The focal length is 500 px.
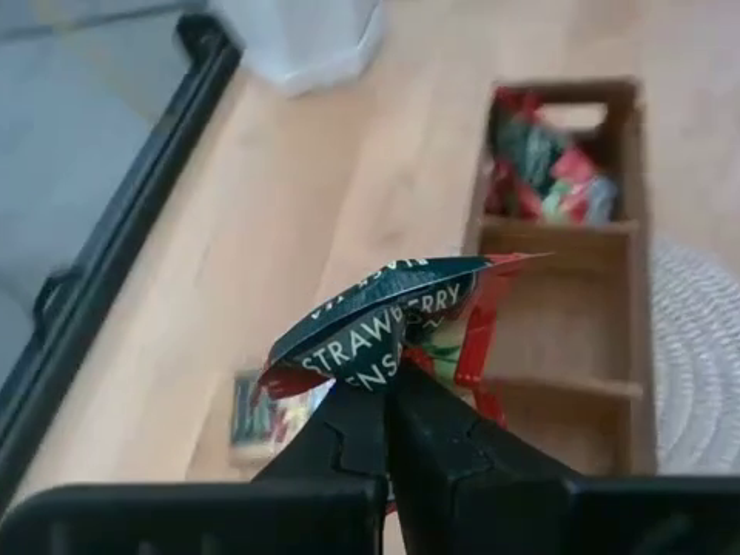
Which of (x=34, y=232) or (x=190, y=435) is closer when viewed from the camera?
(x=190, y=435)

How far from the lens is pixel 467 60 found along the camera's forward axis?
40.2 centimetres

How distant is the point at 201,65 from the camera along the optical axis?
1.696 feet

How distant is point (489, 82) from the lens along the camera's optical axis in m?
0.38

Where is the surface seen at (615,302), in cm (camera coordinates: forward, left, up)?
(26.3, -12.3, -1.3)

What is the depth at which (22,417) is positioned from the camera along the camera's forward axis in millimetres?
294

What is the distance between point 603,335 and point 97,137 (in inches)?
88.51

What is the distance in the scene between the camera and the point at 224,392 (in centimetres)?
29.0

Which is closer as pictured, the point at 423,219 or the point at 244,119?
the point at 423,219

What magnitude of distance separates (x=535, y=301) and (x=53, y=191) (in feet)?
6.96

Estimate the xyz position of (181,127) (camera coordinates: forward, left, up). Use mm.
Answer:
(427, 167, 132)

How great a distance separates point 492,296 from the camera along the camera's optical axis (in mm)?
111

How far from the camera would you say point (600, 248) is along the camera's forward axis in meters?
0.25

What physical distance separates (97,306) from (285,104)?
0.746 feet

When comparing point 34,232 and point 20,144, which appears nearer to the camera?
point 34,232

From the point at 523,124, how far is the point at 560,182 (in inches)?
1.42

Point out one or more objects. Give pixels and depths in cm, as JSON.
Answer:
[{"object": "red strawberry tea sachet", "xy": [404, 330], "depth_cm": 9.9}]

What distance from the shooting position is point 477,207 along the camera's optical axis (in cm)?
25.1
